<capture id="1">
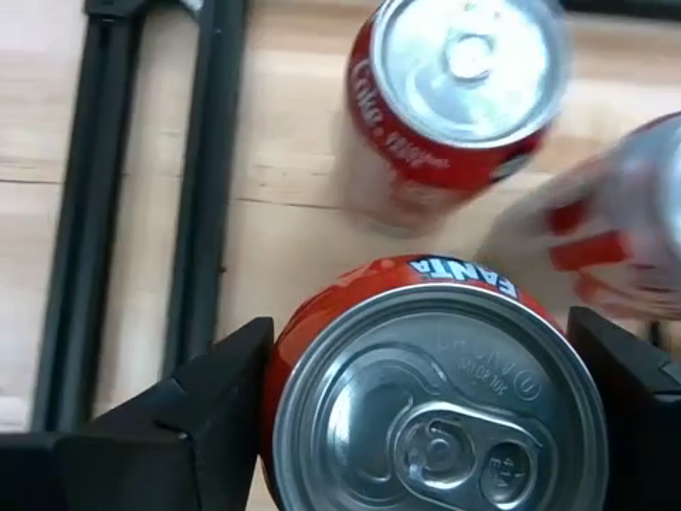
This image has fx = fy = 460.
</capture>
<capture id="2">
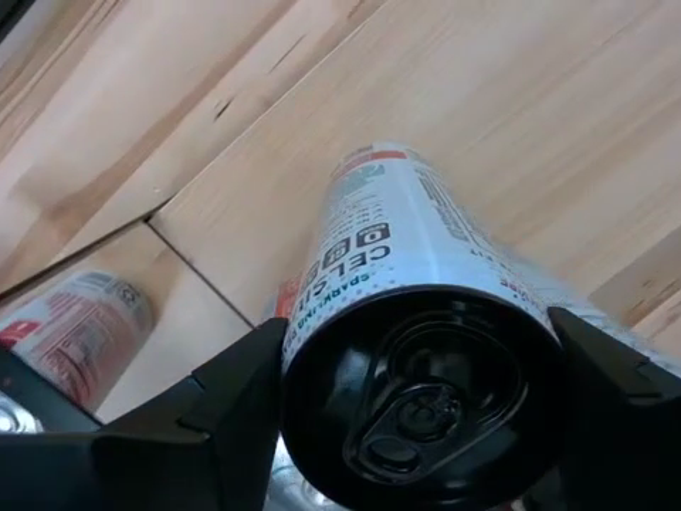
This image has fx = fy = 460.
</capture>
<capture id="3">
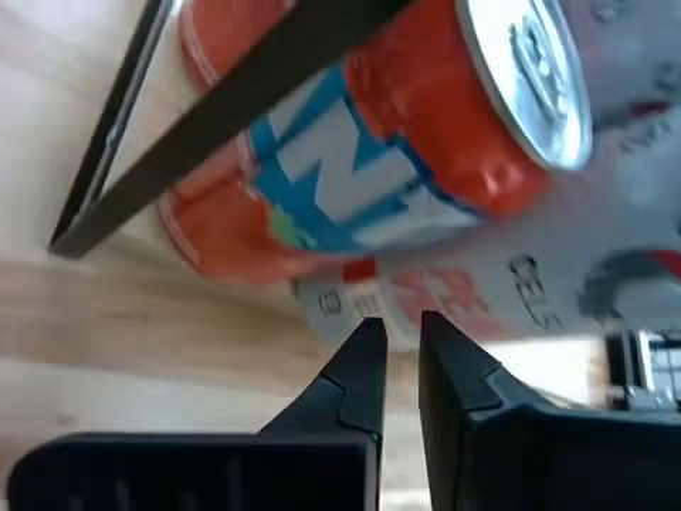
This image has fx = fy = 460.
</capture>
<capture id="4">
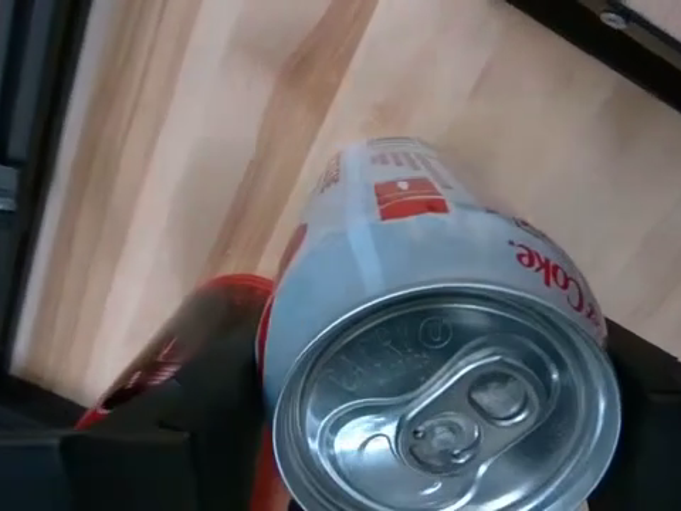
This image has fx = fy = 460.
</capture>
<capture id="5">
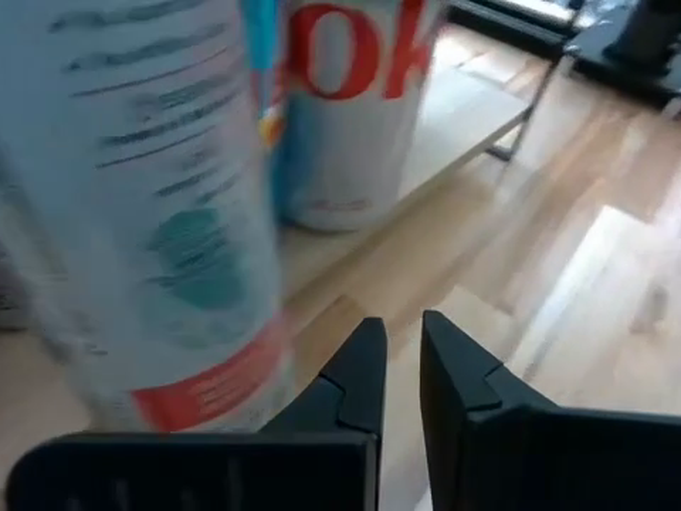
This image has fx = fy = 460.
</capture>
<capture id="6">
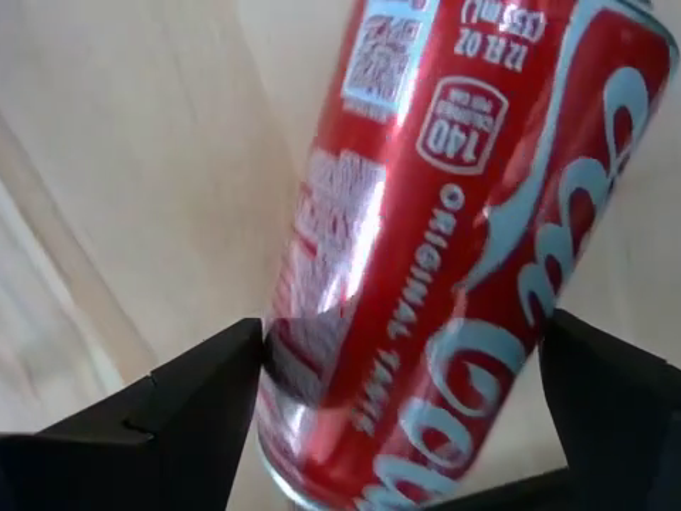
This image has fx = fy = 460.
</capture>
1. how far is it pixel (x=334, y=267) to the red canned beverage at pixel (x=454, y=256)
2.2 cm.
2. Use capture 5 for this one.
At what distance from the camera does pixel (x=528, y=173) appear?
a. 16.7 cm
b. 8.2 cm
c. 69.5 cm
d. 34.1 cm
d. 34.1 cm
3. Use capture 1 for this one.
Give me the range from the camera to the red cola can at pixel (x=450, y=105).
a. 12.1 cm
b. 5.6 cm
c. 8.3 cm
a. 12.1 cm
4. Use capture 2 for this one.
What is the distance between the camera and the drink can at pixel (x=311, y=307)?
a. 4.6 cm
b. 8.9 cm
b. 8.9 cm
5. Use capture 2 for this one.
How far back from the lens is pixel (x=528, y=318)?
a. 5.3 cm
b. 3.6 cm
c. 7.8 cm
c. 7.8 cm
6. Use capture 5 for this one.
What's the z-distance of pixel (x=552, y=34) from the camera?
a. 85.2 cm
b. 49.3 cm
b. 49.3 cm
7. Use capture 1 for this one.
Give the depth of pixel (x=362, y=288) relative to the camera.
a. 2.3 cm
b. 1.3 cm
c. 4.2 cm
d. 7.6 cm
d. 7.6 cm
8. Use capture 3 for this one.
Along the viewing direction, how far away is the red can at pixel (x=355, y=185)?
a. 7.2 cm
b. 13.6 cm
b. 13.6 cm
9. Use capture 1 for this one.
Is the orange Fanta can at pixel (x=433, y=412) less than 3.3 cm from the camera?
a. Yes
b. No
b. No
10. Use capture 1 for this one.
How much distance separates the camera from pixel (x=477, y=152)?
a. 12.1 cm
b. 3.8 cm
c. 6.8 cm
a. 12.1 cm
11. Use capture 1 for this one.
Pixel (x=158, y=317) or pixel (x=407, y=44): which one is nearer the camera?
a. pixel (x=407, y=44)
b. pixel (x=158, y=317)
a. pixel (x=407, y=44)
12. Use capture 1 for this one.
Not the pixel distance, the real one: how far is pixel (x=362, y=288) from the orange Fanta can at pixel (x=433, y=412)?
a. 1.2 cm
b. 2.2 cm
b. 2.2 cm
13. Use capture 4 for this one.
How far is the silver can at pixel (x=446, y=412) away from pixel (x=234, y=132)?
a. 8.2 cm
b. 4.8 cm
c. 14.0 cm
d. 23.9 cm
c. 14.0 cm
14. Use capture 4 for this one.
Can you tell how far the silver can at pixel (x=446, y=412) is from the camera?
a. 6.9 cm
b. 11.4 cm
a. 6.9 cm
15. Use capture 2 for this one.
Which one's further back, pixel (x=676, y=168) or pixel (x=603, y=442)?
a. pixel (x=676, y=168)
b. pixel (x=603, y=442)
a. pixel (x=676, y=168)
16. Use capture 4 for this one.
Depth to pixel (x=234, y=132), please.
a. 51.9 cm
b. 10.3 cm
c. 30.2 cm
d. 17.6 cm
d. 17.6 cm
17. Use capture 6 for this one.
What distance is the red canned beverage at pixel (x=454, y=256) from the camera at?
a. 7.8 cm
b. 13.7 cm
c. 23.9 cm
a. 7.8 cm
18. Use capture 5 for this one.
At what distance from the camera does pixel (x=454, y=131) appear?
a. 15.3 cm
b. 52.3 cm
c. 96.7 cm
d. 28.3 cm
d. 28.3 cm
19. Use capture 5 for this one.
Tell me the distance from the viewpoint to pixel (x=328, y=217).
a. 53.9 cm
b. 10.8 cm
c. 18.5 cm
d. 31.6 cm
c. 18.5 cm
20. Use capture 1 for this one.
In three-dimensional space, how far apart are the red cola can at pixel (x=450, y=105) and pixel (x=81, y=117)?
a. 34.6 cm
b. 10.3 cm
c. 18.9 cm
c. 18.9 cm
